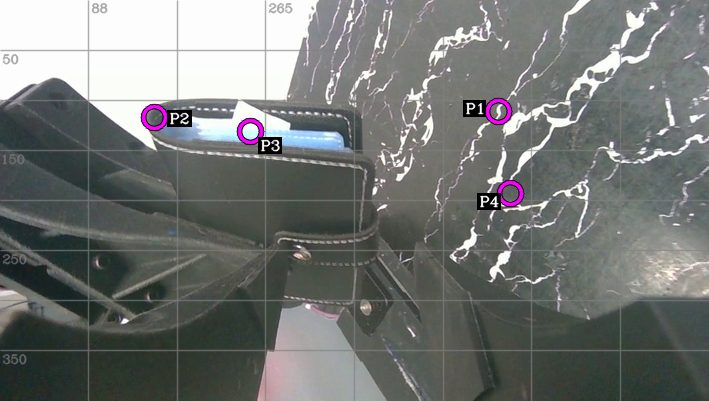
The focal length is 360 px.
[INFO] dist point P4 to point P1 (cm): 6.9
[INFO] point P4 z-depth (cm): 29.7
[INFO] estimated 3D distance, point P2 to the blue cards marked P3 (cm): 3.2
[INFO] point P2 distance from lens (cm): 12.0
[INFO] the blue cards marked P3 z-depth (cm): 12.0
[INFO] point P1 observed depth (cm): 30.2
